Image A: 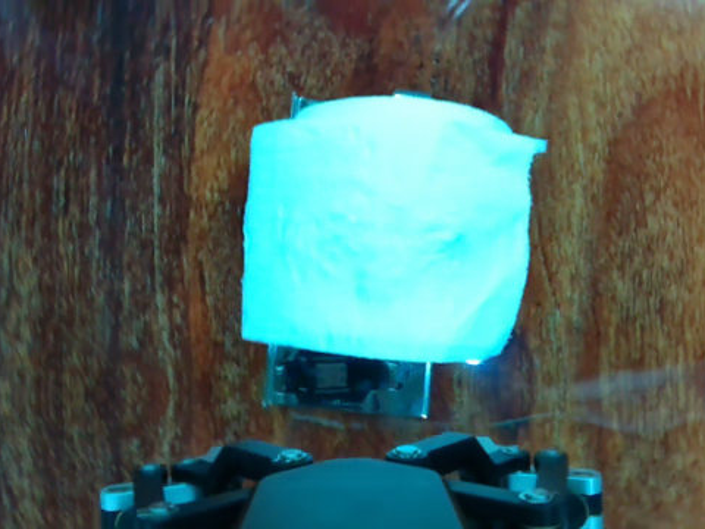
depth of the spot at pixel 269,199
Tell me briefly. It's about 32.0 centimetres away.
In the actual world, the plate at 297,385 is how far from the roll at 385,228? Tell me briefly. Around 14.1 centimetres, point to point.
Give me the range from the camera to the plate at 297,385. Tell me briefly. The plate at 297,385 sits about 38.8 centimetres away.
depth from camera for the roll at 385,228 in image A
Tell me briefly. Somewhere near 28.8 centimetres.
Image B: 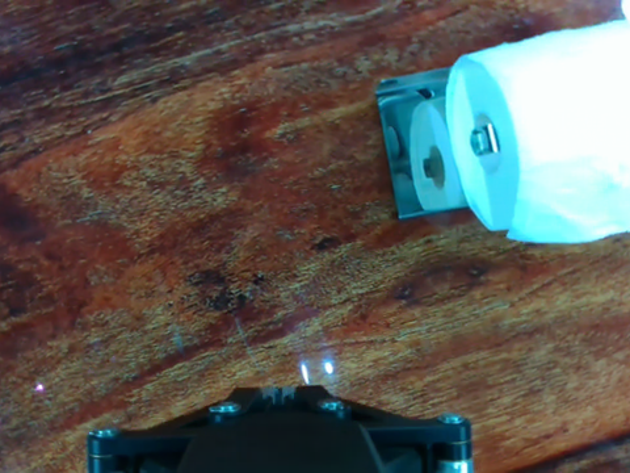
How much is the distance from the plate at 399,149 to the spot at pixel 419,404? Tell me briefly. Close to 19.3 centimetres.
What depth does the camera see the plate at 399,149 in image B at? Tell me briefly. Close to 44.0 centimetres.
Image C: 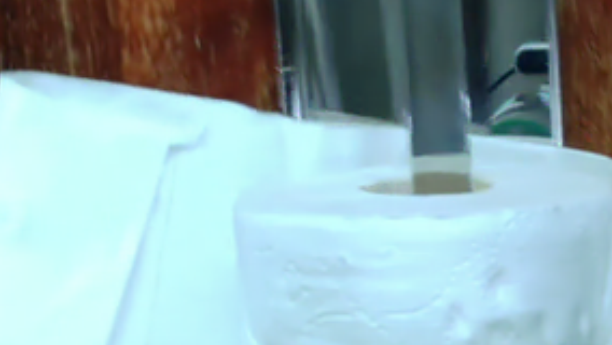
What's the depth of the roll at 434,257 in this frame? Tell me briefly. 21.7 centimetres from the camera.
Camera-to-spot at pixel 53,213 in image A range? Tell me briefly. The depth is 37.9 centimetres.
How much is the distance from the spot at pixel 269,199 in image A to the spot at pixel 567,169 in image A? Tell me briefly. Roughly 20.6 centimetres in a straight line.
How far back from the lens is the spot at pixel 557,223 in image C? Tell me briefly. It's roughly 21.8 centimetres from the lens.
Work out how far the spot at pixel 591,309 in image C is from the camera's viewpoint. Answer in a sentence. The camera is 22.4 centimetres from the spot at pixel 591,309 in image C.
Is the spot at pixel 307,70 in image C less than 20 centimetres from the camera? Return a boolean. False
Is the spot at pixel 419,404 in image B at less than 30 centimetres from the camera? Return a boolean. False
